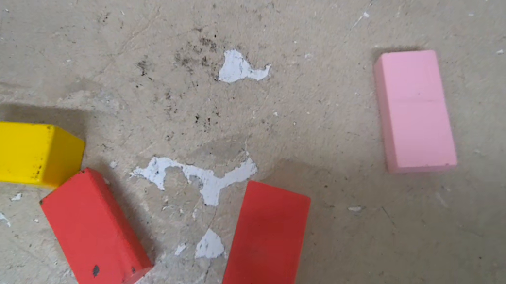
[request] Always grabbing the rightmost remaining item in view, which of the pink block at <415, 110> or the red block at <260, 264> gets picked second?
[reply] the red block
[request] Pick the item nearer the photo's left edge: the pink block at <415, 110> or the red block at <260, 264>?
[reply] the red block
